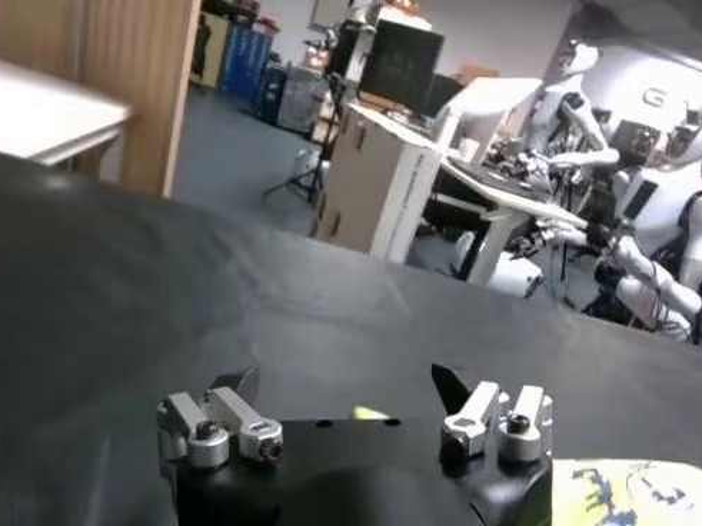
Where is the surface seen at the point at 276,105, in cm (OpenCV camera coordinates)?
(-103.0, -217.5, 643.0)

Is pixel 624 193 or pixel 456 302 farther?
pixel 624 193

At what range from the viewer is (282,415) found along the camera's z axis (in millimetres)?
307

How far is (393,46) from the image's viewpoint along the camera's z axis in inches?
84.45

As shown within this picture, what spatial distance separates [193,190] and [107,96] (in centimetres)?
210.3

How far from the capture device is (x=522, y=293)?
301.7cm

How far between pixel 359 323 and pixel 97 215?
0.951 feet

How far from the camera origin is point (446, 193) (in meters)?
4.337

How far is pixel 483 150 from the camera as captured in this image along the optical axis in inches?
97.27

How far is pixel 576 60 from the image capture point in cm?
279.9

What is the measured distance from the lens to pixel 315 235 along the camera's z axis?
1911mm

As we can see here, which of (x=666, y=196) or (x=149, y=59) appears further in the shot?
(x=666, y=196)

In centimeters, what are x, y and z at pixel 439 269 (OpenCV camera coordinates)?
(59.4, 4.4, 319.6)

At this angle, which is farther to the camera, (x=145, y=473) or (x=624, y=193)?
(x=624, y=193)

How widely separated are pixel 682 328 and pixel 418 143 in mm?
1554

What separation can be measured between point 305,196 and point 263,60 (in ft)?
11.804

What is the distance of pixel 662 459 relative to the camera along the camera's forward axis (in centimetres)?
41.7
